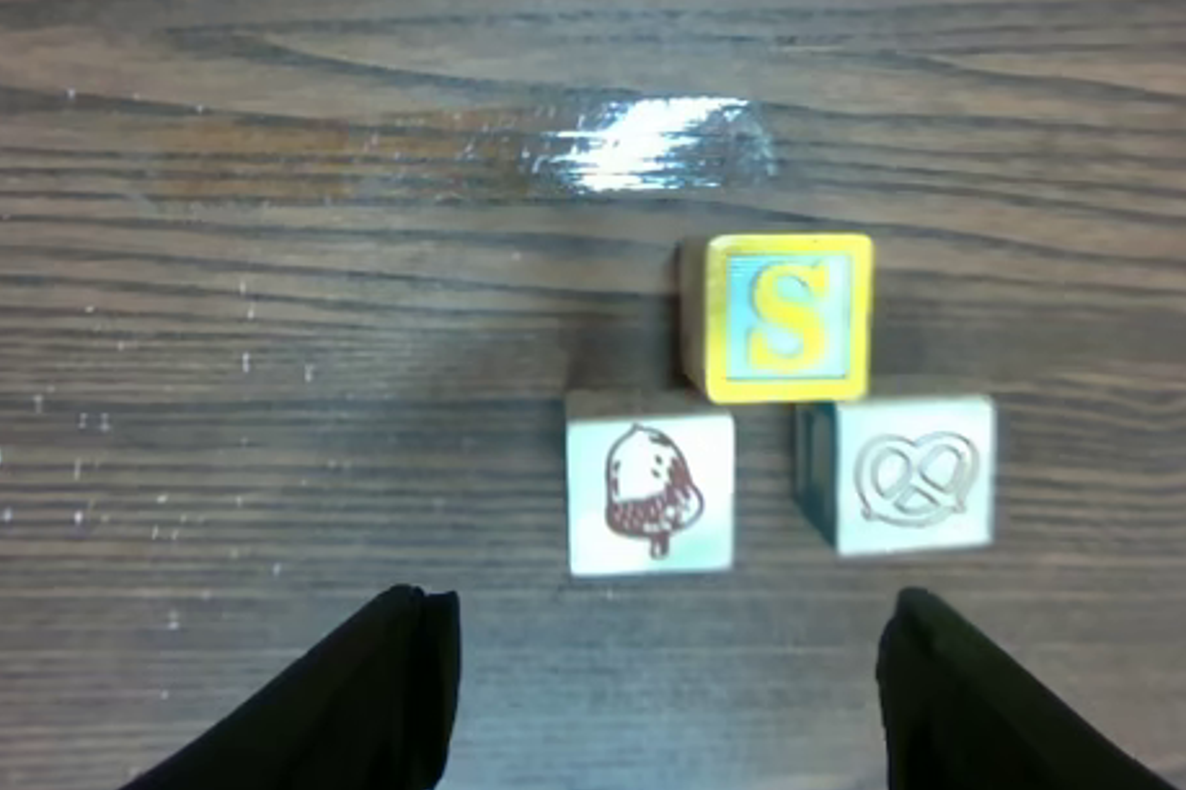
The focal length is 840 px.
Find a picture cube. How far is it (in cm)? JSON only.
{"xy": [773, 287], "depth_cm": 15.0}
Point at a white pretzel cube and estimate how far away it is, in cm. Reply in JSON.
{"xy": [892, 463], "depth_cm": 15.5}
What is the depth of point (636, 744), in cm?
19.0
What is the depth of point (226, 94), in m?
0.166
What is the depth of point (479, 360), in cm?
17.6
